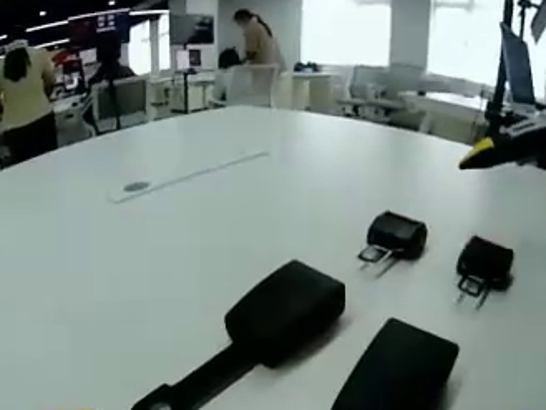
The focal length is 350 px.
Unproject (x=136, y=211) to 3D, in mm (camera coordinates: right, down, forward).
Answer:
(-175, 5, 430)

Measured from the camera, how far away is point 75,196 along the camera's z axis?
0.50 metres

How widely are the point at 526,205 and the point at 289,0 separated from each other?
5.08 meters

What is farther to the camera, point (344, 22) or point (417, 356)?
point (344, 22)

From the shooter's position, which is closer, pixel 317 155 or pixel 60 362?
pixel 60 362

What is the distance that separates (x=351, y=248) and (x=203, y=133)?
0.57m

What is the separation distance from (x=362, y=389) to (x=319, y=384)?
0.131 feet

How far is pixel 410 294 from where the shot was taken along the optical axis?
262mm

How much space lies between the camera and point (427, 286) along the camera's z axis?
0.27m

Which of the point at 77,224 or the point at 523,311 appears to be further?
the point at 77,224

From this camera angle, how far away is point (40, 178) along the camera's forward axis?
622 millimetres

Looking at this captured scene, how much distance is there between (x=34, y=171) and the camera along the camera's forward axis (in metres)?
0.67

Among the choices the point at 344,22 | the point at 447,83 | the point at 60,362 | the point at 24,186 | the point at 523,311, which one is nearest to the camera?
the point at 60,362

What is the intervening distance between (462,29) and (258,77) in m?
2.51

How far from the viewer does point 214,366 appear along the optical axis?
19.9cm

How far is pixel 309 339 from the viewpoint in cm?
22.0

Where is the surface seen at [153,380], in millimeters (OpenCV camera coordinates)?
(-78, 109, 195)

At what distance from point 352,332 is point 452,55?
395.3 centimetres

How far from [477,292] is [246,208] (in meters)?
0.27

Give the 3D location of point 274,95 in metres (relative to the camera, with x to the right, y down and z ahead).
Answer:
(0.005, -0.772, 2.399)

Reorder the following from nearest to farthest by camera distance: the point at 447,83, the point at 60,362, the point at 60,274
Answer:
the point at 60,362 < the point at 60,274 < the point at 447,83

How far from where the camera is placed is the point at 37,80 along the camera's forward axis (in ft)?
5.38

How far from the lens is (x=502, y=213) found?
396 mm
